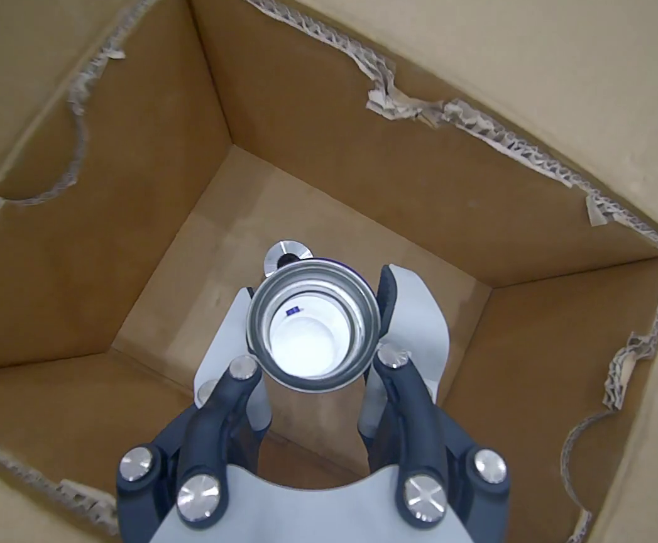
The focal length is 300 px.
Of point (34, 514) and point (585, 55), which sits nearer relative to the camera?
point (34, 514)

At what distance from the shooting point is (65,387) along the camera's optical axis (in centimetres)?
17.7

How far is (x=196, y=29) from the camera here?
0.572ft

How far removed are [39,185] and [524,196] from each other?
24.8 centimetres

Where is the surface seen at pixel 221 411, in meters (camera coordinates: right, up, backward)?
(-0.028, -0.037, -0.078)

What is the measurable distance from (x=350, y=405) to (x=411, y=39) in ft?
0.88

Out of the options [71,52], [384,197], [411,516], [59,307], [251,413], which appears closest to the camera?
[411,516]

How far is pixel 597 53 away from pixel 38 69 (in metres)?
0.26

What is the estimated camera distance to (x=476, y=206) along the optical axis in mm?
202

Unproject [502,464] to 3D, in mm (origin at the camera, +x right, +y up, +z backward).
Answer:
(42, -47, -71)

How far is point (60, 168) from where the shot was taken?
13.8 centimetres

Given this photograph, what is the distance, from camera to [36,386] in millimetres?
162

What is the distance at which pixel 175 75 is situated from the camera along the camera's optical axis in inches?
6.95

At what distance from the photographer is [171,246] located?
272 millimetres

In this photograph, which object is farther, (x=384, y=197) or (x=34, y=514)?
(x=384, y=197)

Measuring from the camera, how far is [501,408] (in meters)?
0.22

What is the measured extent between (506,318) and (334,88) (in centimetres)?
22.8

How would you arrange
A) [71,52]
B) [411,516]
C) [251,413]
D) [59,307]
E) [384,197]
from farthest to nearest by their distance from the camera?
[384,197]
[59,307]
[71,52]
[251,413]
[411,516]

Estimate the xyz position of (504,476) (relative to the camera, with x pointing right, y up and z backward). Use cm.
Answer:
(4.2, -4.9, -7.0)

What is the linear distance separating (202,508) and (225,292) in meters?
0.22

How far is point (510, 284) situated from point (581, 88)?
0.555ft

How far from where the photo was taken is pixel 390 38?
0.14 meters

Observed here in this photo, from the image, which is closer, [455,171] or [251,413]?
[251,413]
